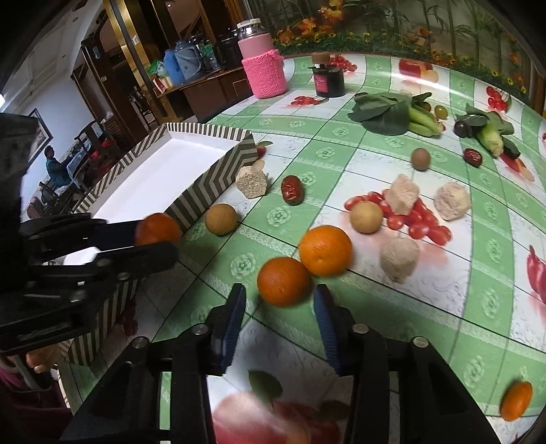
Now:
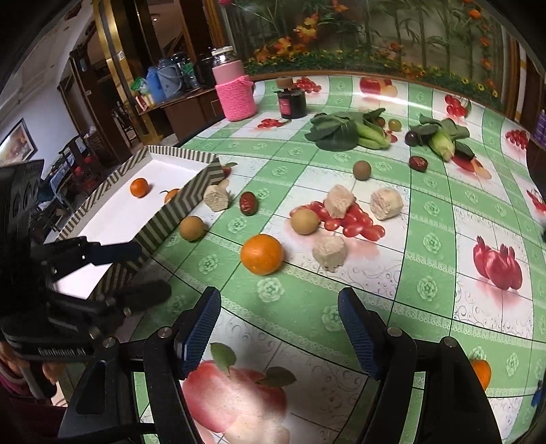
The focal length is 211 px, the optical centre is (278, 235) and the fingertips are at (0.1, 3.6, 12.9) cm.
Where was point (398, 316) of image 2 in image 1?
[464, 336]
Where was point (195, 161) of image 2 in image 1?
[222, 139]
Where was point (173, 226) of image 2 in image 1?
[196, 215]
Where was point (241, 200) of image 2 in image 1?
[283, 185]
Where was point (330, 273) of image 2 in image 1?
[398, 284]
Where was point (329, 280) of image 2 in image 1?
[396, 293]
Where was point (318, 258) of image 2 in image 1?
[386, 265]
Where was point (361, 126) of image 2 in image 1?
[411, 109]
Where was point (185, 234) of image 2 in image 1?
[212, 225]
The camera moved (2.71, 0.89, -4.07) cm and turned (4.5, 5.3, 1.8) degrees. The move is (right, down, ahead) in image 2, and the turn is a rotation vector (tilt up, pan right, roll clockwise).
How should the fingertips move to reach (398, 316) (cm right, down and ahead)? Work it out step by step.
In image 1: (464, 336)
Lens distortion: too large to triangulate
Estimated depth ≈ 13.3 cm
Right of the camera ≈ 9.1 cm
Down from the camera ≈ 6.1 cm
Offset = (right, down, depth) - fingertips = (9.1, 6.1, 13.3) - (0.1, 3.6, 12.9) = (9.0, 2.5, 0.4) cm
Between the fingers? no
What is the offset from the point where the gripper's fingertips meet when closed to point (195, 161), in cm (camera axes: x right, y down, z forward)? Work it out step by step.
In image 1: (222, 139)
Lens distortion: too large to triangulate
Estimated depth ≈ 28.8 cm
Right of the camera ≈ -12.6 cm
Down from the camera ≈ -11.2 cm
Offset = (right, down, depth) - fingertips = (-12.6, -11.2, 28.8) - (0.1, 3.6, 12.9) = (-12.7, -14.8, 15.9) cm
Between the fingers? no
